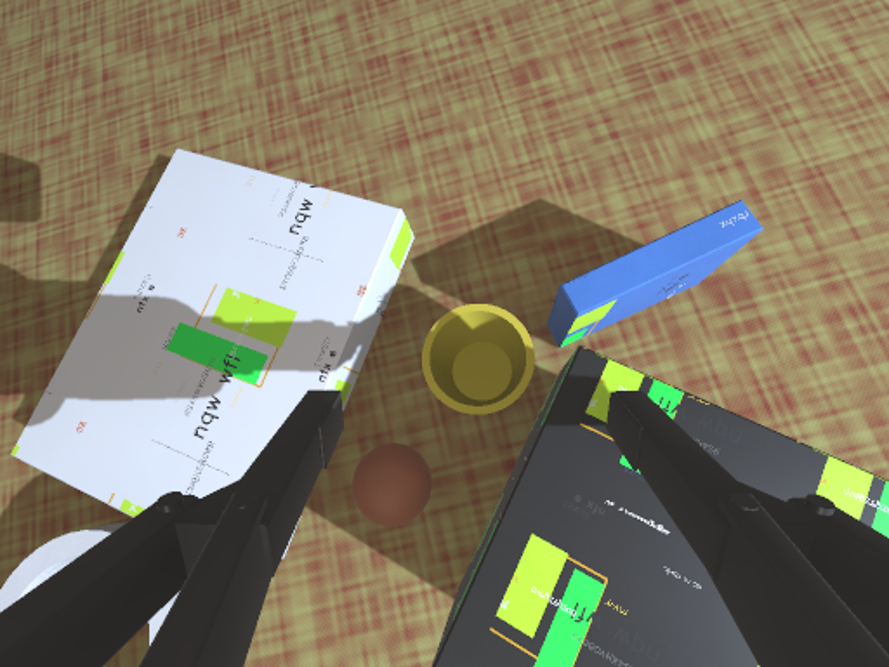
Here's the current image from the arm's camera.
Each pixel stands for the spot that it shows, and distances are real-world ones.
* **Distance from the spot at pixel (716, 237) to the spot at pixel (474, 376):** 13.1 centimetres
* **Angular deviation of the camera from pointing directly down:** 16°
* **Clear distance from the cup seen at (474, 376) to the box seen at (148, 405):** 4.2 centimetres
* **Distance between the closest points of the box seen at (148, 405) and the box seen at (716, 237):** 9.4 centimetres
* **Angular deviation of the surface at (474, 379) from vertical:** 90°
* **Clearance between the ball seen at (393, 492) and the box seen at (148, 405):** 2.6 centimetres
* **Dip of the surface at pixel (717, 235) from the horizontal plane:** 1°
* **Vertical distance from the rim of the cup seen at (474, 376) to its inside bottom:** 3.9 centimetres
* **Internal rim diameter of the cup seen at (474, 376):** 4.6 centimetres
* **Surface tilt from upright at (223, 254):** 90°
